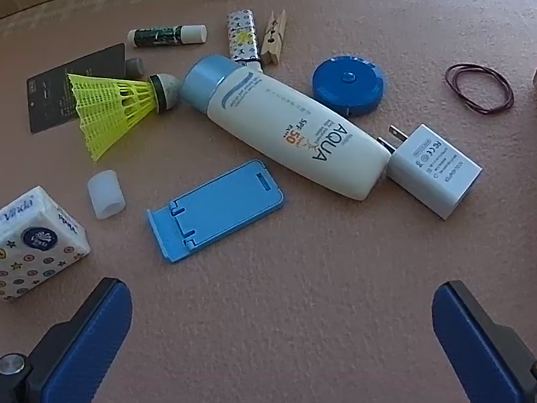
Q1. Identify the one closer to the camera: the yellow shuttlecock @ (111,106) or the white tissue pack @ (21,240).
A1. white tissue pack

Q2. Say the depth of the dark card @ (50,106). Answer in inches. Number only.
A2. 11.3

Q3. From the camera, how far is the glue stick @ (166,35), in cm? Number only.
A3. 31.0

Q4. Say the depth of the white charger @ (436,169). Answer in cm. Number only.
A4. 20.9

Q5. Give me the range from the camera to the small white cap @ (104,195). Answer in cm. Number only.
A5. 23.6

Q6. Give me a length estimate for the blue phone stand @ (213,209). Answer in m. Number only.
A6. 0.079

